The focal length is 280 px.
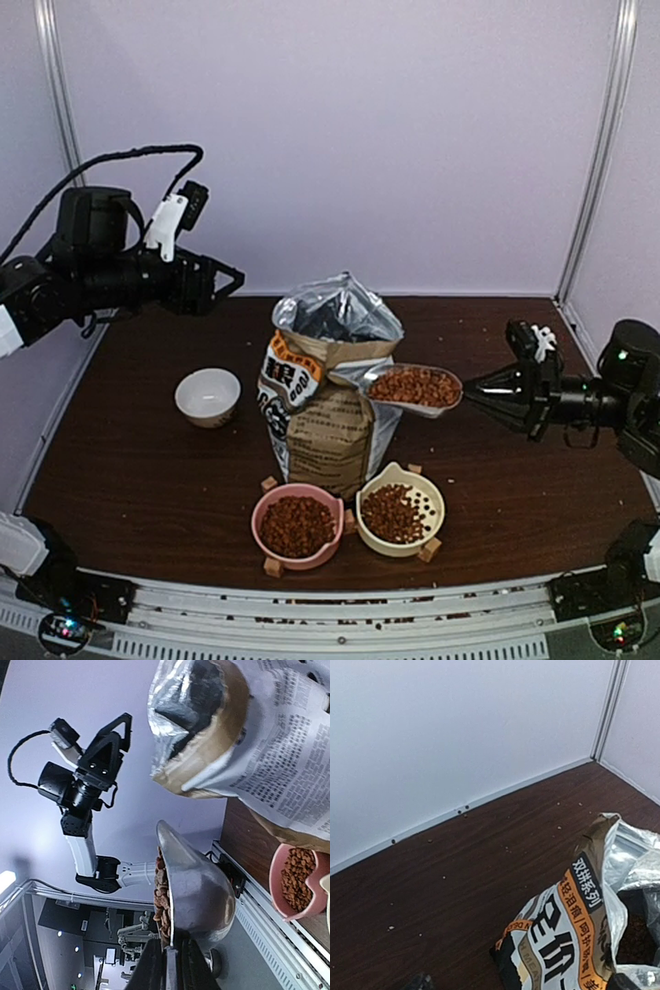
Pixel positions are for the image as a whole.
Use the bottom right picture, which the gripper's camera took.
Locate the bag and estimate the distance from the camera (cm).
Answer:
[595,928], 18.1 cm

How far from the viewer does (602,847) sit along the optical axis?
7.87 inches

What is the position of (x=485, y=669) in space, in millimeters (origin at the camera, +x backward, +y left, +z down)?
(-501, 23, -306)

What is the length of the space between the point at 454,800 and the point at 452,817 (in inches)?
1.74

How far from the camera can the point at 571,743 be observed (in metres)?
0.81

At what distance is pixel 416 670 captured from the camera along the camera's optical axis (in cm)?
42.7

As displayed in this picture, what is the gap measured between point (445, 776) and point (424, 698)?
0.19 meters

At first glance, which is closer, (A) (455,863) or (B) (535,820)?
(A) (455,863)

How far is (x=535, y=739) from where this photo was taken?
0.71 meters

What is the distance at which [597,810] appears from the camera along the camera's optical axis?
0.68 metres

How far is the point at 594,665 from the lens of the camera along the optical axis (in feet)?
2.13

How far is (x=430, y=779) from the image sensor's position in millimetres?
590

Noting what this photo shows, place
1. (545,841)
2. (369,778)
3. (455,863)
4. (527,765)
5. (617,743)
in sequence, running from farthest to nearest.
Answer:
(617,743) > (527,765) > (545,841) > (455,863) > (369,778)

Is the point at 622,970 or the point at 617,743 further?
the point at 617,743

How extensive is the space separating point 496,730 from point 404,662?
0.27 metres

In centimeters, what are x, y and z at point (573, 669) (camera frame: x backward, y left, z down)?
(-62.2, -19.0, -39.6)

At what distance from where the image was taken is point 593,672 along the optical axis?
66.7cm

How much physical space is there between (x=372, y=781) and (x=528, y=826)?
13.68 inches
